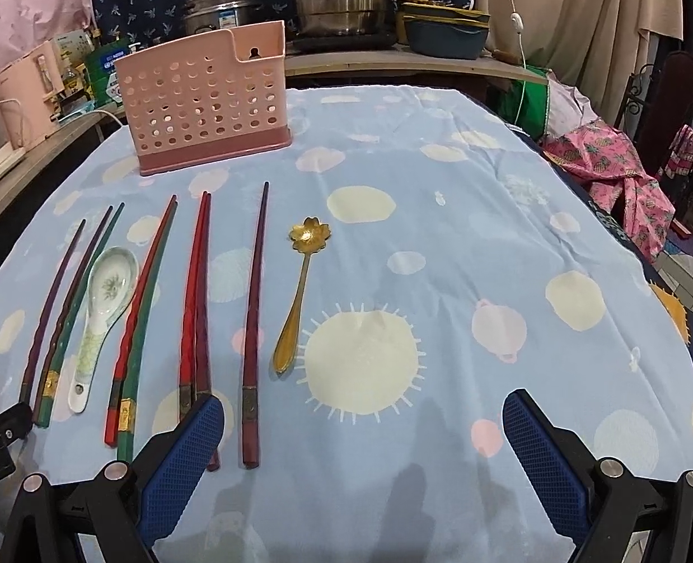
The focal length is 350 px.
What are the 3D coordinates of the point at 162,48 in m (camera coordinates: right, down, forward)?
(-0.184, -0.231, 0.249)

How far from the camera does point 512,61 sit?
2.445ft

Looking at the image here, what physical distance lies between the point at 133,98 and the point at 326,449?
37.7 centimetres

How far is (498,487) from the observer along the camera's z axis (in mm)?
123

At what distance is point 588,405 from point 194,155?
41.4 centimetres

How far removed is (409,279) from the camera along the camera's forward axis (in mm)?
211

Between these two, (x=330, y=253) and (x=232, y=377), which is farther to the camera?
(x=330, y=253)

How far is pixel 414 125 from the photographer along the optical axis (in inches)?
15.58

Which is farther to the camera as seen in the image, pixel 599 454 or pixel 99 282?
pixel 99 282

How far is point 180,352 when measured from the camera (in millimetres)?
180

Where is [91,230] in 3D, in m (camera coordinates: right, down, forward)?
(-0.258, -0.055, 0.279)

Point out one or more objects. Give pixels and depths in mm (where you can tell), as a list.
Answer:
- gold flower spoon (300, 287): 211 mm
- pink perforated utensil holder (202, 92): 295 mm
- white ceramic spoon (102, 304): 199 mm
- chair (664, 97)

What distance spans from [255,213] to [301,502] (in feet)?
0.698

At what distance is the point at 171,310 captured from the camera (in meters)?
0.201

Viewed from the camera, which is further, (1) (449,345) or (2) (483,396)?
(1) (449,345)

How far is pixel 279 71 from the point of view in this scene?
307 mm

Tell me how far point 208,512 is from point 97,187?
402mm

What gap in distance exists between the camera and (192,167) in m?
0.342
